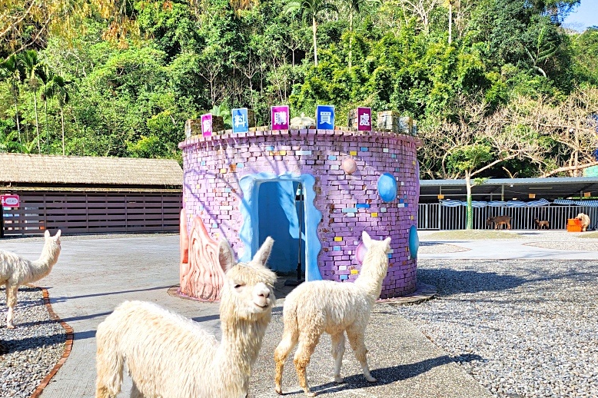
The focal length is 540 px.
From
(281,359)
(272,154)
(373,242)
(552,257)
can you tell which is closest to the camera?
(281,359)

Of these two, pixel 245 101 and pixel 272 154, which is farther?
pixel 245 101

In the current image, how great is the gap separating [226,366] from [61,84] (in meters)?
37.6

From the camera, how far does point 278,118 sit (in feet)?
31.4

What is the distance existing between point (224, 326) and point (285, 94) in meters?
40.0

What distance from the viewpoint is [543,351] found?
6894 millimetres

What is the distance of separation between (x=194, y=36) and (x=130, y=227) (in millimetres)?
17820

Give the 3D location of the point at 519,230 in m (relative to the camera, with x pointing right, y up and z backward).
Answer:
(13.51, -1.98, -34.64)

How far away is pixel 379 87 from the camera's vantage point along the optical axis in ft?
119

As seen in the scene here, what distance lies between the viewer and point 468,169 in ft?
104

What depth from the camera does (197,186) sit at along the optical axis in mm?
10210

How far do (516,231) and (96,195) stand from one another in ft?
79.7

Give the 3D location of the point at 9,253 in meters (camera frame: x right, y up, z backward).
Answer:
(-4.62, -0.87, -8.31)

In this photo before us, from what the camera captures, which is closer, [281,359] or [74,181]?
[281,359]

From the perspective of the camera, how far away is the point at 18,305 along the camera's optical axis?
363 inches

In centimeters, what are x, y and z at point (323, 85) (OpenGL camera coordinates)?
(155, 732, -3639)

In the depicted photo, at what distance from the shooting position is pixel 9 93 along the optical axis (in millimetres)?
41621

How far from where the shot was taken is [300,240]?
12.3 m

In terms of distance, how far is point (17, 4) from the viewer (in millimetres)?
8729

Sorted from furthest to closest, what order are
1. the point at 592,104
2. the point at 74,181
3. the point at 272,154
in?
the point at 592,104 → the point at 74,181 → the point at 272,154

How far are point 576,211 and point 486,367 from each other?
31.9 m

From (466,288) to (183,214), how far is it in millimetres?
6122

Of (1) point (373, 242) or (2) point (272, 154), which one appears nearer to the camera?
(1) point (373, 242)
